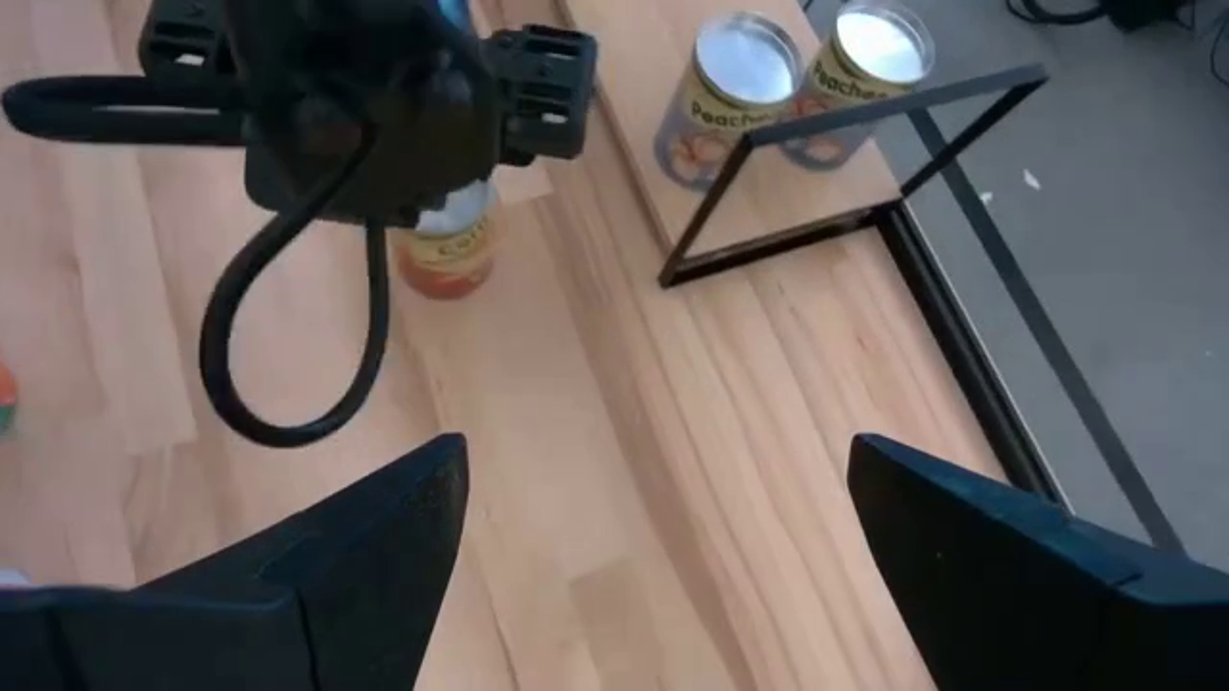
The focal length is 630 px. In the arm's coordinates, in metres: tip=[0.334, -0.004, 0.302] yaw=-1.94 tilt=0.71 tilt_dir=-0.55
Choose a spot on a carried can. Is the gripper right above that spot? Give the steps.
Carried can: pixel (442, 250)
Spot straight below the gripper: (549, 539)
Error right in the image ≈ -0.074 m
Error up in the image ≈ 0.162 m
Image right, in the arm's axes = (cos(yaw), sin(yaw)) = (cos(-1.94), sin(-1.94)) = (-0.361, -0.933)
Image up, in the arm's axes = (-sin(yaw), cos(yaw)) = (0.933, -0.361)
Move = error right · image right + error up · image up = -0.074 · (-0.361, -0.933) + 0.162 · (0.933, -0.361) = (0.178, 0.011) m
Target = tip + move = (0.334, -0.004) + (0.178, 0.011) = (0.512, 0.007) m
Distance to move = √(0.178² + 0.011²) = 0.178 m
Lined up (within 0.02 m)? 0.178 ≥ 0.02, so no
